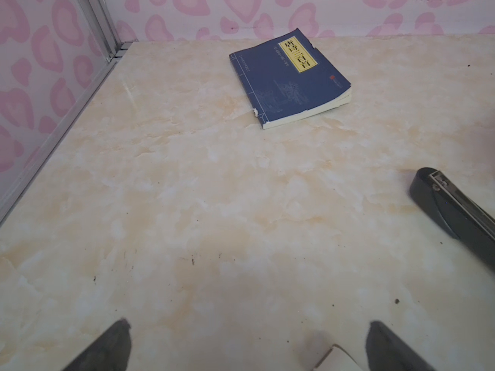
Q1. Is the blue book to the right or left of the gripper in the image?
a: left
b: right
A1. b

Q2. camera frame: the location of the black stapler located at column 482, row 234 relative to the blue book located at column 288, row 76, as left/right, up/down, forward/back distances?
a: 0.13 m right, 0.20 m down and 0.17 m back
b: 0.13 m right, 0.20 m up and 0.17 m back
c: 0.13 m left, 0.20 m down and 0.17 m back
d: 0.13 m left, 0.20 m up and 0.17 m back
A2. a

